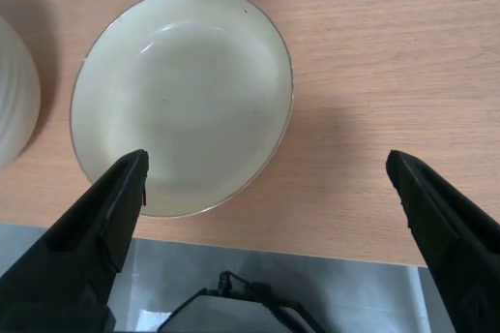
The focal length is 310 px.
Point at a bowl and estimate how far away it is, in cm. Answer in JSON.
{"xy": [184, 88], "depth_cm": 20.5}
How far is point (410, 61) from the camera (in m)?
0.18
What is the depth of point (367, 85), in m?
0.18
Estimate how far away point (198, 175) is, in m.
0.19
